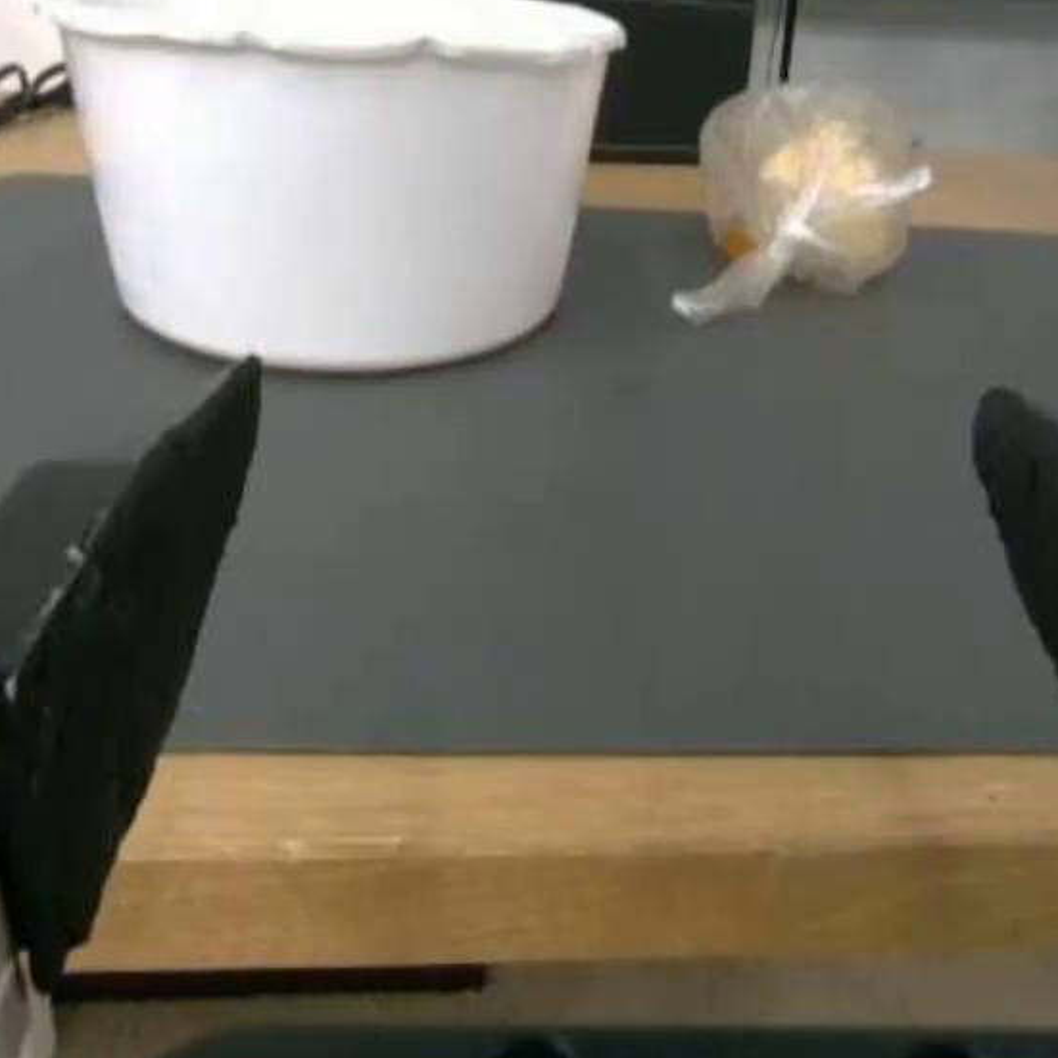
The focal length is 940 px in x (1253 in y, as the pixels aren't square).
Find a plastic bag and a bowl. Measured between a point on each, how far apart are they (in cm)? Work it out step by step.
Plastic bag: at (803, 194), depth ≈ 42.9 cm
Bowl: at (333, 183), depth ≈ 29.8 cm
Difference across the image ≈ 18.8 cm
Depth difference = 42.9 - 29.8 = 13.1 cm
Distance = √(difference across the image² + depth difference²) = √(18.8² + 13.1²) = 22.9 cm
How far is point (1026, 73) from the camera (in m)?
3.06
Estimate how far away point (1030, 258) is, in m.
0.52
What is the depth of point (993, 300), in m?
0.45
